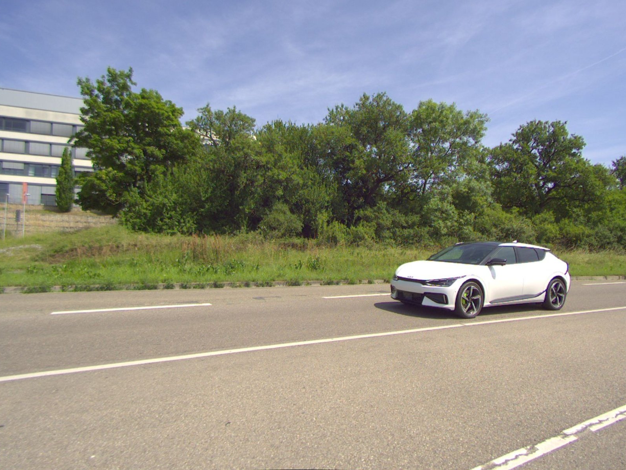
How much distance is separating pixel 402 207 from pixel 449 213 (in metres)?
3.34

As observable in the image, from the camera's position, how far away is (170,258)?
14.3 m

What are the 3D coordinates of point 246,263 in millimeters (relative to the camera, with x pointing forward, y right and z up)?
(14894, -2584, -1044)

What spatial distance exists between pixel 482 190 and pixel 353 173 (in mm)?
10639

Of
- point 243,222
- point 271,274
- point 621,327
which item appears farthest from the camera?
point 243,222

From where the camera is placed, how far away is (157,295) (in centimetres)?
944

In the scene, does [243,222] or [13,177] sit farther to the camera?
[13,177]

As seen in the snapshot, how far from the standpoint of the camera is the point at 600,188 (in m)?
31.2

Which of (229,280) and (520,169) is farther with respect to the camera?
(520,169)

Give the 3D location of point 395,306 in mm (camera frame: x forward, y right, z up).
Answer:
(8571, 1819, -1527)

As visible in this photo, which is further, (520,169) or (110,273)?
(520,169)

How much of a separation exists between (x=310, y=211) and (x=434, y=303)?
697 inches

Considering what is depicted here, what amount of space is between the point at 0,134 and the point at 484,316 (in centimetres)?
9132

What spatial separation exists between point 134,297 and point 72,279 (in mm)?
2841

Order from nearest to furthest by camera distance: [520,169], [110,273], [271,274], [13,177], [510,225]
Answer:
[110,273], [271,274], [510,225], [520,169], [13,177]

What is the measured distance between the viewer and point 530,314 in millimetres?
8159

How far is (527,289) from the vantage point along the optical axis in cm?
882

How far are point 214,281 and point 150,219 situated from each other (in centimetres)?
1568

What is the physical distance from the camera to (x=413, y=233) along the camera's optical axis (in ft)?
85.0

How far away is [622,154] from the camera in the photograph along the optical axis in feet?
145

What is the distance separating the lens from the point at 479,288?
8.03m

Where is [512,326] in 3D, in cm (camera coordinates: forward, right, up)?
(695, 356, -156)

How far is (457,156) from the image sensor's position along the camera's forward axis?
110ft
